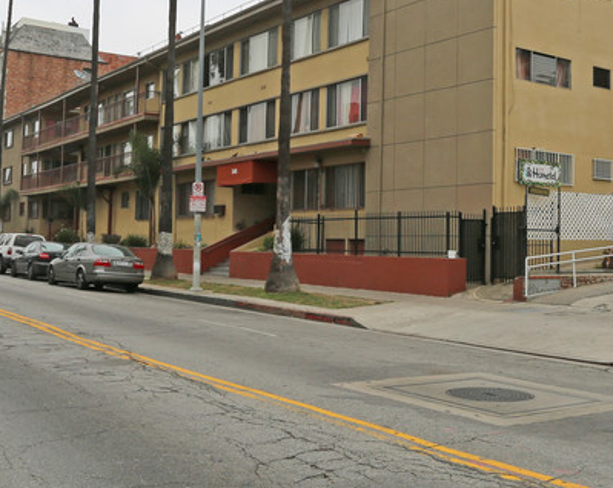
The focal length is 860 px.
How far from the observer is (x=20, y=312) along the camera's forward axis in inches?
743

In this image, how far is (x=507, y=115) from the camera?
23917 mm

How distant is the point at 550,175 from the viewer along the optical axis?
21969 mm

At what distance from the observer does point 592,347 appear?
13634 millimetres

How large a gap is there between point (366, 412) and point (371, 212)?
20.4 metres

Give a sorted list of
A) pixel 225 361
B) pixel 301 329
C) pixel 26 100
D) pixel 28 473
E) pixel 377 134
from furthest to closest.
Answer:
pixel 26 100, pixel 377 134, pixel 301 329, pixel 225 361, pixel 28 473

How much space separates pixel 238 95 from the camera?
3713 centimetres

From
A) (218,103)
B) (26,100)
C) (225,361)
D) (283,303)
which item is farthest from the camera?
(26,100)

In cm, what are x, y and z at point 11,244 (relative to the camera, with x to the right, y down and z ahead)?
(-1184, -4, 3756)

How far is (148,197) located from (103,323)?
24.6 meters

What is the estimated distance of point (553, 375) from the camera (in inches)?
441

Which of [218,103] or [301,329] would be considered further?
[218,103]

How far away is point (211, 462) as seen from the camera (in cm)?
662

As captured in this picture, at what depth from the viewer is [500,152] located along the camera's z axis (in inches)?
935

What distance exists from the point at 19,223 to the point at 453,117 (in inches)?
2088

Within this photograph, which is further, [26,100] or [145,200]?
[26,100]

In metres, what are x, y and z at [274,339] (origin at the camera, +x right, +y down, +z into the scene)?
(-0.49, 1.55, 14.40)

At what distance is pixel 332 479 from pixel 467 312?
42.1 ft

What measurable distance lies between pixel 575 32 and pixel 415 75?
5.22 metres

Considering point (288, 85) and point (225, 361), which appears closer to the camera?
point (225, 361)

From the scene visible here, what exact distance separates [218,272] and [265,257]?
4.56 m

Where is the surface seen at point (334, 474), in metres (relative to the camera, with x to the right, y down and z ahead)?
(0.21, 1.61, 6.16)

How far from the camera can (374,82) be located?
2828 cm
